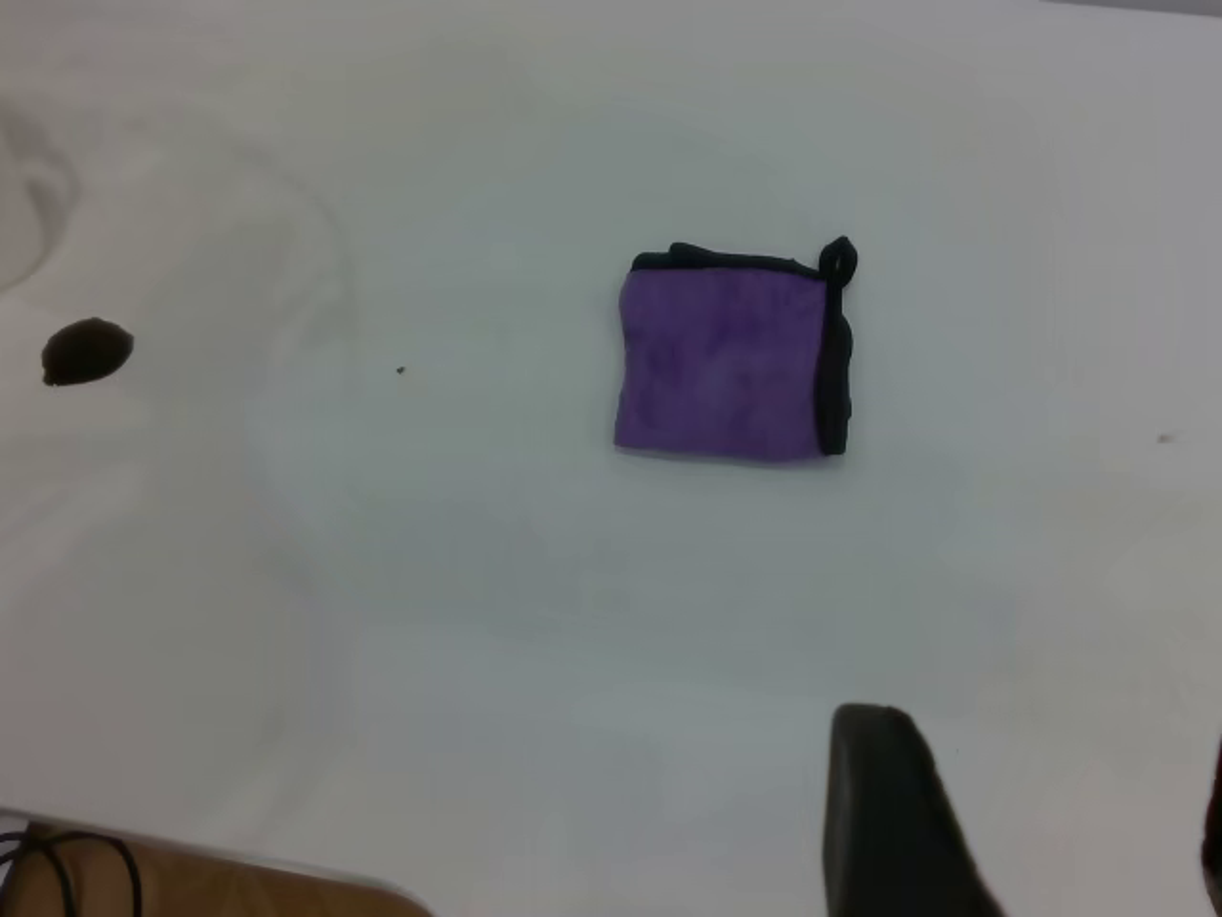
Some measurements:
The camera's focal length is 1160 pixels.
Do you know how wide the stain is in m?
roughly 0.047 metres
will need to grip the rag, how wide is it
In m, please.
roughly 0.113 metres
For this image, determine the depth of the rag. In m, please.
roughly 0.566 metres
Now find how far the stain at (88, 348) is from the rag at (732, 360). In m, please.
roughly 0.330 metres
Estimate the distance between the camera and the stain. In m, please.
roughly 0.604 metres
